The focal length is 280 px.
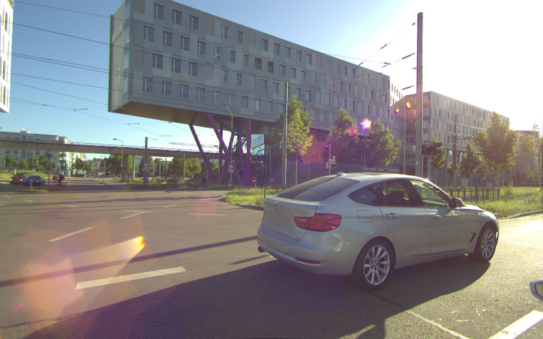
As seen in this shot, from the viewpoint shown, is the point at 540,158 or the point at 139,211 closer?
the point at 139,211

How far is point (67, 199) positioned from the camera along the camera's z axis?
45.9 feet

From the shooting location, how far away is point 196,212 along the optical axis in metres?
10.2

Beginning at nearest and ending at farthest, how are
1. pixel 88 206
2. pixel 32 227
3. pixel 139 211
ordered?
pixel 32 227, pixel 139 211, pixel 88 206

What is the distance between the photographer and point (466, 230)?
480 cm

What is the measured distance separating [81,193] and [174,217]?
12.9 meters

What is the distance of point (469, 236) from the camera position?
4.78 m

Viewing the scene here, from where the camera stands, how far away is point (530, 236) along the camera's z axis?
290 inches

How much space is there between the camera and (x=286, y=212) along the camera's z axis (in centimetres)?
304

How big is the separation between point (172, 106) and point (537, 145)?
4649 cm

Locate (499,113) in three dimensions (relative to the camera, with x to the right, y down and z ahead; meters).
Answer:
(18.79, -4.61, 23.17)

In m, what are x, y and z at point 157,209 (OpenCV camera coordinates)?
(-4.52, 1.40, 10.82)

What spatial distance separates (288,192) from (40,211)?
10.2 m

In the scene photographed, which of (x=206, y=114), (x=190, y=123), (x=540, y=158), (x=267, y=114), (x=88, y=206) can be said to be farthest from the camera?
(x=190, y=123)

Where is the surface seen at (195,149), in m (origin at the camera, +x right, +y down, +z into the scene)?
(-19.87, -5.39, 70.74)

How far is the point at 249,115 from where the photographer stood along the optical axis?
5123 cm

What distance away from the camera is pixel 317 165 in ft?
198

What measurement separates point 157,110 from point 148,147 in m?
17.1

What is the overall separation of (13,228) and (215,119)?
151 ft

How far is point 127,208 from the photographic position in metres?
10.7

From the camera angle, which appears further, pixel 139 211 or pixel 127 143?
pixel 127 143

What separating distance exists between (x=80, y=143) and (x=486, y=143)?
6446 centimetres

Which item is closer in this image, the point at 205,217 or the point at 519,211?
the point at 205,217
